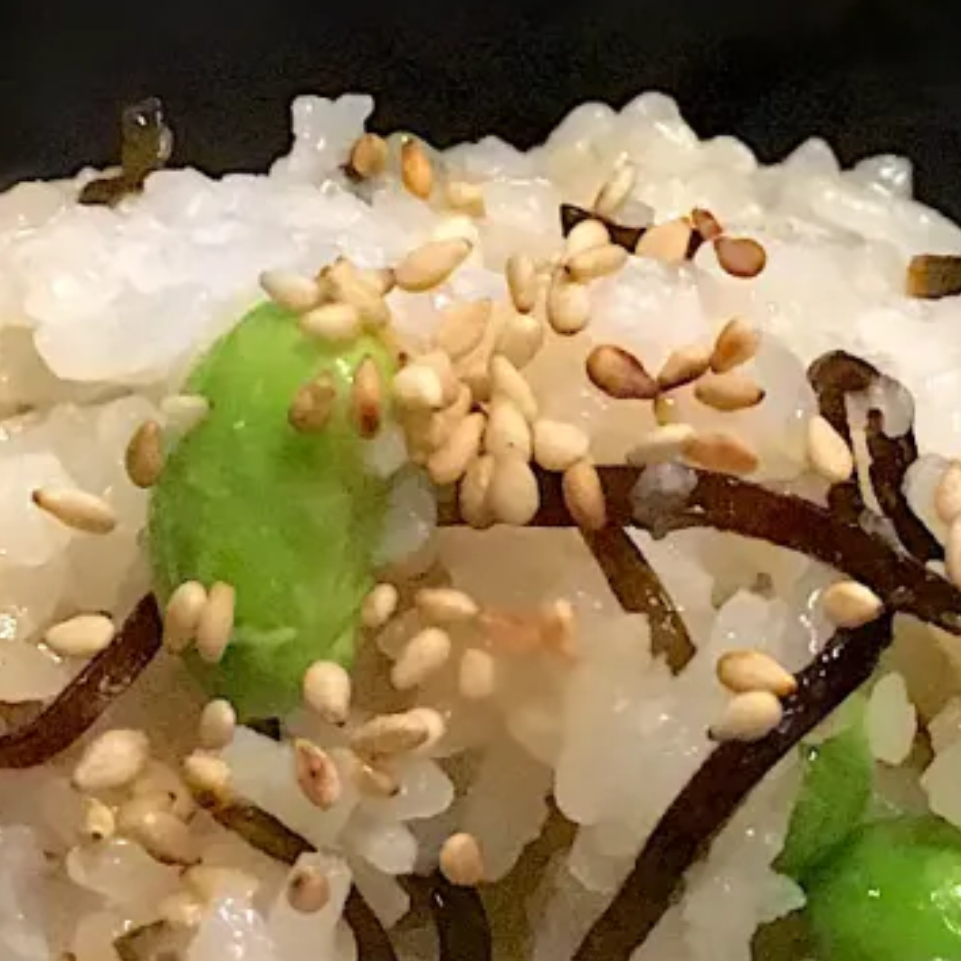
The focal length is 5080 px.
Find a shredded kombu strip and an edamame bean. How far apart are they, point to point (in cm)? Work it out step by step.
Shredded kombu strip: pixel (712, 815), depth ≈ 19.1 cm
Edamame bean: pixel (272, 503), depth ≈ 19.4 cm
Offset across the image ≈ 2.0 cm
Depth offset = 19.4 - 19.1 = 0.3 cm
Straight-line distance = sqrt(offset across the image^2 + depth offset^2) = sqrt(2.0^2 + 0.3^2) = 2.0 cm
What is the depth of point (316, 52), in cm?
24.0
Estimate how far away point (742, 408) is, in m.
0.200
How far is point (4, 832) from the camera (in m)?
0.198
